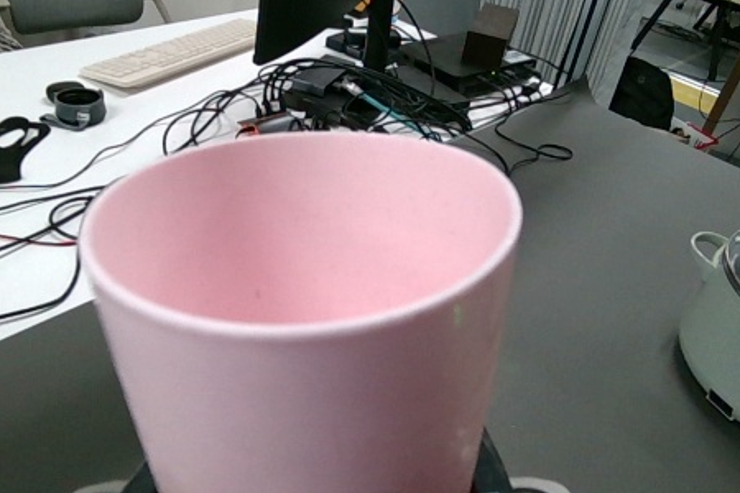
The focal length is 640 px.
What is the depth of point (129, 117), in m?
1.029
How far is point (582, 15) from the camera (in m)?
1.263
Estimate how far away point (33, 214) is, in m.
0.803
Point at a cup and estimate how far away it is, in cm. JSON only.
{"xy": [303, 288], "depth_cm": 14.2}
